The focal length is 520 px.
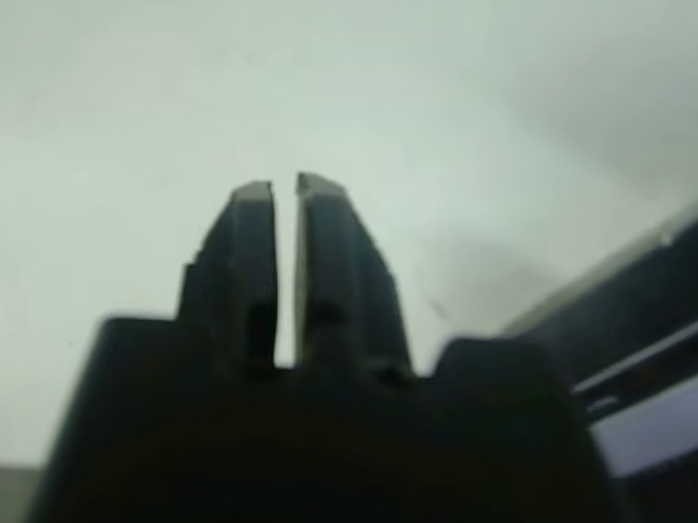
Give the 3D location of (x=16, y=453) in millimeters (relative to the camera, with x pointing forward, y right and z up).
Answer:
(488, -324, -188)

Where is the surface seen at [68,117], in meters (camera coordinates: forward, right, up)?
(0.283, -0.162, 0.083)

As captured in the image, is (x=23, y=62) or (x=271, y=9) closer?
(x=271, y=9)

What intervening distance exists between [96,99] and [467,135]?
0.205 meters

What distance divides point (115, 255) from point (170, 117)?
0.333 feet

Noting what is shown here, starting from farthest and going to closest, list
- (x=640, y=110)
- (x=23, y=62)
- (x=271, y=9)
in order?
(x=23, y=62)
(x=271, y=9)
(x=640, y=110)

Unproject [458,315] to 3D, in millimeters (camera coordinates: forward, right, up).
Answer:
(179, 36, -18)

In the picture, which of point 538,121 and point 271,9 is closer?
point 538,121

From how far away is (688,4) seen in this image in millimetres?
124

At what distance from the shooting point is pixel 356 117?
180mm

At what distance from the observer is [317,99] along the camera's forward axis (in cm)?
18.7

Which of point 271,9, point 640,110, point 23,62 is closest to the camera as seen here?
point 640,110

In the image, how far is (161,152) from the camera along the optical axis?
24.4 centimetres

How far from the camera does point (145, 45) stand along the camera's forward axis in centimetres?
23.0

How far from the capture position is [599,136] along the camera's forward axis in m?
0.141

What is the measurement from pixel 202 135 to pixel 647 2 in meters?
0.168

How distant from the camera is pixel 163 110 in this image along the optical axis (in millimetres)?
235

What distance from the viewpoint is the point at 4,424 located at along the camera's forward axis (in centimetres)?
48.8

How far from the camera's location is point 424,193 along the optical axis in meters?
0.173

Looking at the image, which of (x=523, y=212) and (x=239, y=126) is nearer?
(x=523, y=212)

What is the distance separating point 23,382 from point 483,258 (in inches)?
16.82

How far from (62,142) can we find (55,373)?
0.191 metres

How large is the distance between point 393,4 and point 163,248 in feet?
0.553
